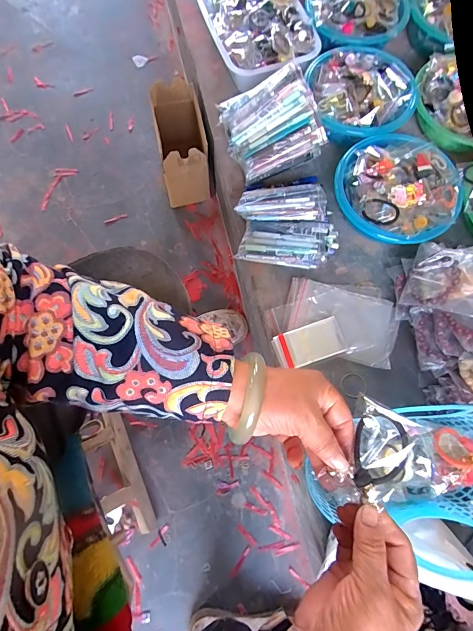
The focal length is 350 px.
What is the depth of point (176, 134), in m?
0.810
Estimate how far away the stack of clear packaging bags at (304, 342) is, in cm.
61.6
